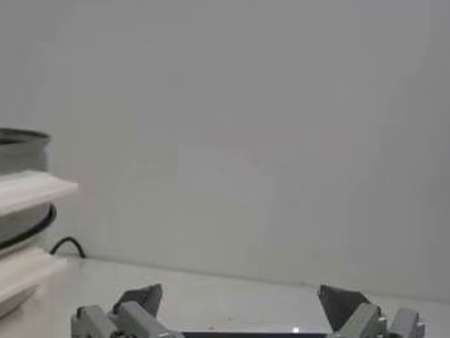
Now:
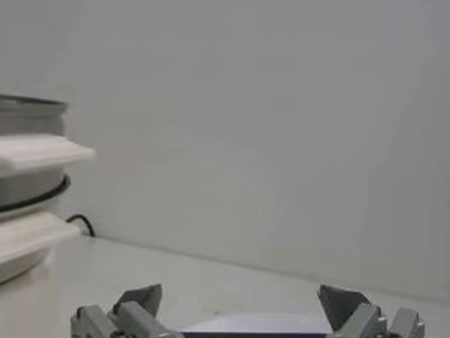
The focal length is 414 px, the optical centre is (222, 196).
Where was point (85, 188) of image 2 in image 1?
[71, 209]
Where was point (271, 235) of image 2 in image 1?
[262, 244]
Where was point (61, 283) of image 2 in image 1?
[56, 308]
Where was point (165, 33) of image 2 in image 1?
[144, 52]
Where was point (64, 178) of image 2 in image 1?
[50, 209]
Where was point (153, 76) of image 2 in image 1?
[135, 94]
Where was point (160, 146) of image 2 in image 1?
[147, 164]
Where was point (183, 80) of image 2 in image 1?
[165, 97]
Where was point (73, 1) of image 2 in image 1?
[51, 25]
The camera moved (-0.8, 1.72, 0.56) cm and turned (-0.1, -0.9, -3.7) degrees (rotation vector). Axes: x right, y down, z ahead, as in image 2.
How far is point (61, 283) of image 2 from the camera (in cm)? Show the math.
Match in image 1: (56, 308)
Lens distortion: small
Without the rotation = (56, 308) rotated by (0.1, 0.9, 3.7) degrees = (57, 296)
Shift in y = 296 − 283 = 13 px
Pixels from centre = 296 − 196 = 100 px
Depth = (focal length × move down − pixels from centre × move ahead) / shift = (414 × 1.72 − 100 × 0.56) / 13 = (712.08 − 56) / 13 = 656.08 / 13 = 50.5 cm
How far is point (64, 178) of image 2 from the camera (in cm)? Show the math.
Match in image 1: (50, 209)
Lens distortion: small
Without the rotation = (50, 209) rotated by (0.1, 0.9, 3.7) degrees = (57, 197)
Shift in y = 197 − 178 = 19 px
Pixels from centre = 197 − 196 = 1 px
Depth = (focal length × move down − pixels from centre × move ahead) / shift = (414 × 1.72 − 1 × 0.56) / 19 = (712.08 − 0.56) / 19 = 711.52 / 19 = 37.4 cm
